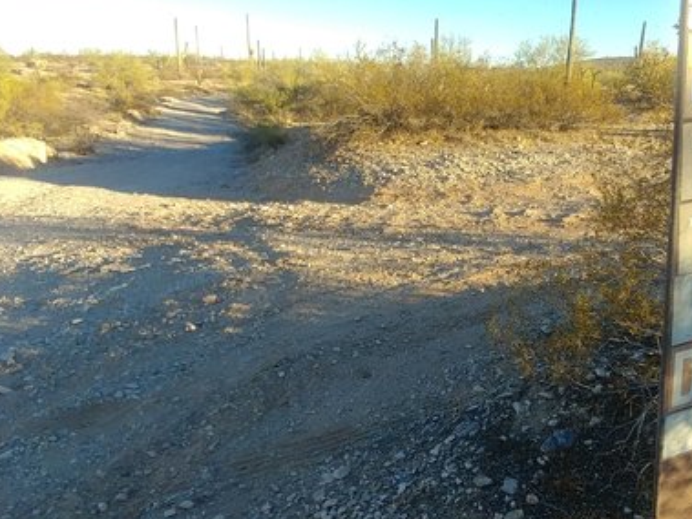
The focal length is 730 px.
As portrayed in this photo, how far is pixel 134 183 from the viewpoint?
14.8 m

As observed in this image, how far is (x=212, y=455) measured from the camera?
423 cm

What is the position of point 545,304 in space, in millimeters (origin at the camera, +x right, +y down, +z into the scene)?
(1284, 288, 4559)

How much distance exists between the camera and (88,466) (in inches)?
174

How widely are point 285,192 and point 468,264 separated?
6054 millimetres

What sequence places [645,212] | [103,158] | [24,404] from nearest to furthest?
[645,212], [24,404], [103,158]

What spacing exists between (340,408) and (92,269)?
4574 millimetres

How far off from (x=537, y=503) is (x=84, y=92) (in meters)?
32.0

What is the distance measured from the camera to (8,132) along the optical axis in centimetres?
1903

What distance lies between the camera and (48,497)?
4218mm

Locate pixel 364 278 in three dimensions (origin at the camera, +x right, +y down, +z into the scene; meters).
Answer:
(0.19, 0.17, 6.46)

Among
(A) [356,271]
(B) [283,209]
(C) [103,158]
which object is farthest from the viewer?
(C) [103,158]

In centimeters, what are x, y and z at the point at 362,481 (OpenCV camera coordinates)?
(9, 105, 348)

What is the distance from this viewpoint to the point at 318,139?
1490 cm

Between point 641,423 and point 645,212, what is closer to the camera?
point 641,423

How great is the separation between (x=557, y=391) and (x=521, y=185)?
686 centimetres

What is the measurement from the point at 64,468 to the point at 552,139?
1181cm

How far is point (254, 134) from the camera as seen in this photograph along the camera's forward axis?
57.8ft

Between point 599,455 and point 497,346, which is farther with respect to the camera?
point 497,346

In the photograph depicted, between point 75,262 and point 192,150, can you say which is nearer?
point 75,262

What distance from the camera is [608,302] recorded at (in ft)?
11.0

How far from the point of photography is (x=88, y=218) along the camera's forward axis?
11.1 metres

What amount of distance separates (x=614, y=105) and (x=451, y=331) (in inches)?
477
